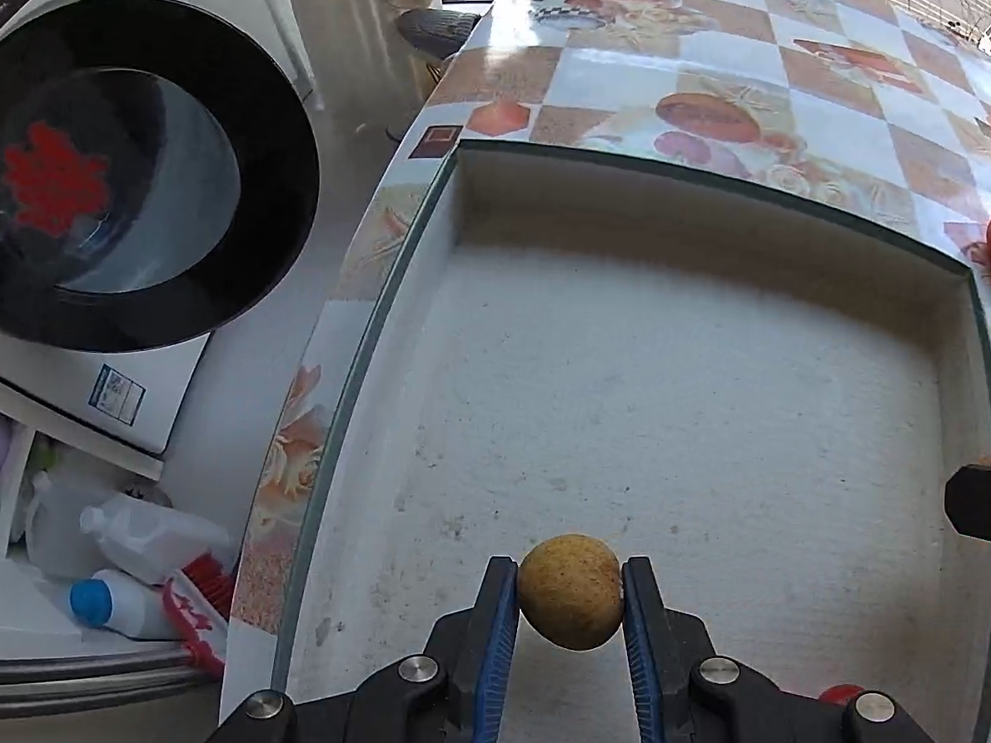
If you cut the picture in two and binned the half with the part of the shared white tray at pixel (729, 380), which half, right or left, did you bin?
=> Right.
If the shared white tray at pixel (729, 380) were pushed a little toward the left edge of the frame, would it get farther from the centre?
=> No.
